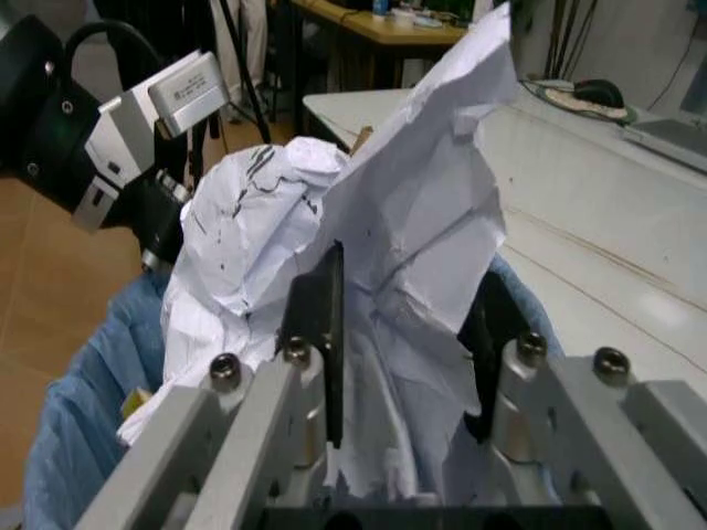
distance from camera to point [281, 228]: 6.4 in
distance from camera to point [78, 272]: 60.3 in
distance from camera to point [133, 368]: 7.7 in
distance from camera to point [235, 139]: 101.2 in
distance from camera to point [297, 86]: 92.3 in
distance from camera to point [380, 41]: 56.6 in
